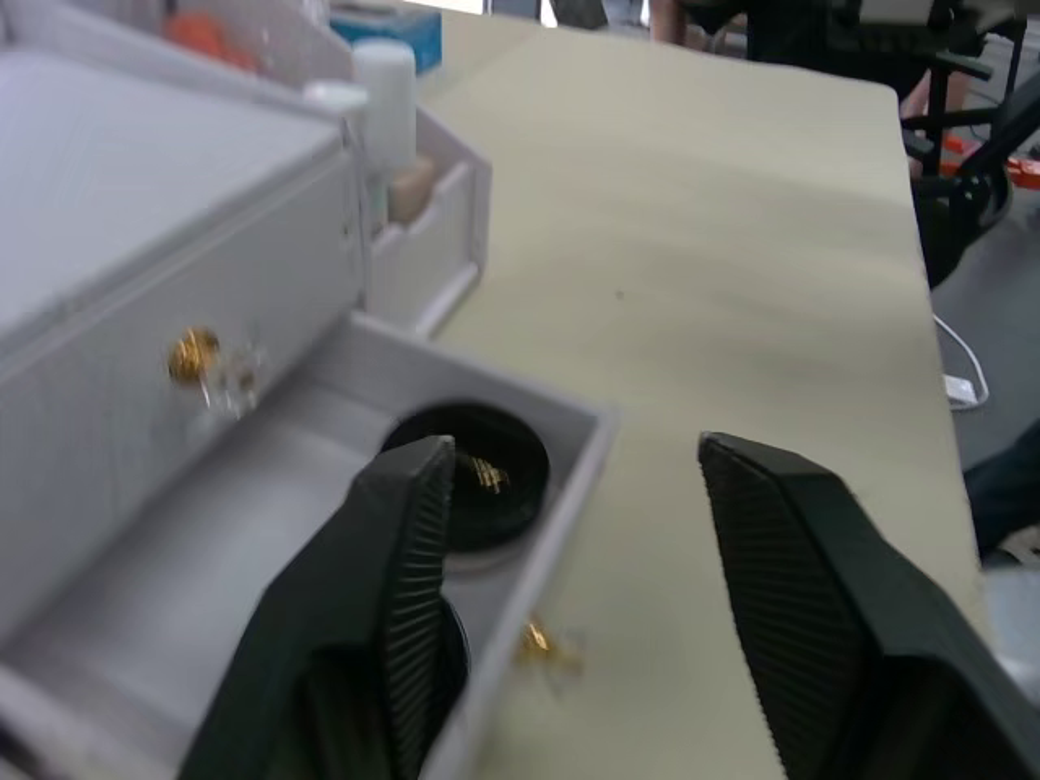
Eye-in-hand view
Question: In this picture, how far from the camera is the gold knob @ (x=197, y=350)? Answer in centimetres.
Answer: roughly 14.8 cm

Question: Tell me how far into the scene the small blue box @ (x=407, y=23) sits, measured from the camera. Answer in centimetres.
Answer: roughly 55.6 cm

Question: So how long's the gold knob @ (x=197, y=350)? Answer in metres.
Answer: roughly 0.014 m

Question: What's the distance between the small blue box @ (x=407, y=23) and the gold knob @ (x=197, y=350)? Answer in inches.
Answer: roughly 20.1 in

